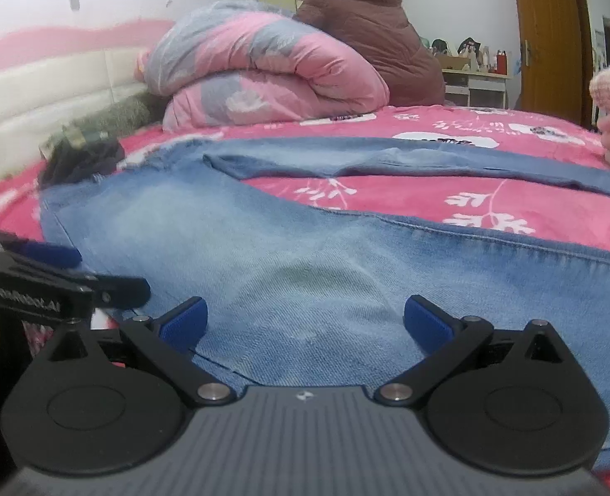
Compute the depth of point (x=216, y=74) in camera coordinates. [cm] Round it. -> 82 centimeters
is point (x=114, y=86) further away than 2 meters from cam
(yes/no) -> No
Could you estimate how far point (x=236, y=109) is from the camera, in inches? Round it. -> 32 inches
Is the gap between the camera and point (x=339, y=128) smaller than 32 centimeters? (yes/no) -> No
